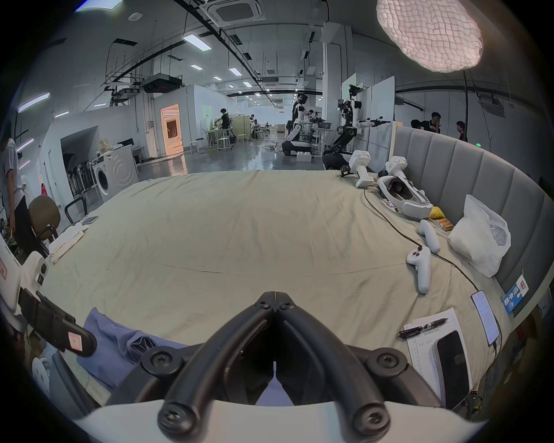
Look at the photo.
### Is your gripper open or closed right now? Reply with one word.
Closed

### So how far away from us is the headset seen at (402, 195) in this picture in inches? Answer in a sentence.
That's 24.4 inches.

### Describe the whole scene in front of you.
I'm facing a large bed with a pale beige sheet, with a white headset, controllers, a plastic bag and a phone along its right side by a padded grey headboard. A piece of blue-purple fabric lies near my gripper on the left. Beyond the bed is a big indoor workspace with ceiling lights, a white washing machine, and some people and equipment in the background.

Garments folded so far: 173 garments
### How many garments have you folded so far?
173 garments

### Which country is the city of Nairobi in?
Kenya

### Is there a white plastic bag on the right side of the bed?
Yes, there is.

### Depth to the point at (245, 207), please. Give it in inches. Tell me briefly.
Somewhere near 21.5 inches.

